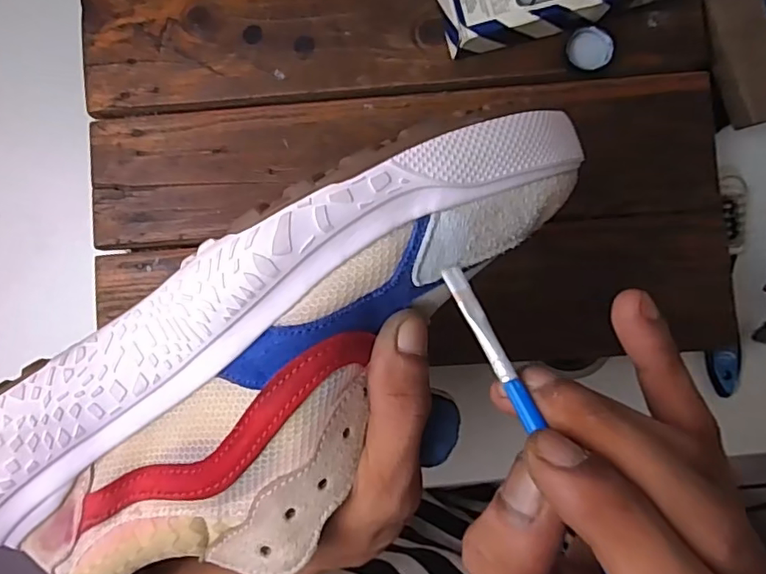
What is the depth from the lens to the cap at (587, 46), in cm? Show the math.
Edge pixels: (565, 49), (615, 49)
Real size parallel to the image plane ≈ 3.2 cm
Size in the image = 615 - 565 = 50 px
Focal length ≈ 550 px
Distance from the camera = focal length · real size / size in the image = 550 · 3.2 / 50 = 35.2 cm
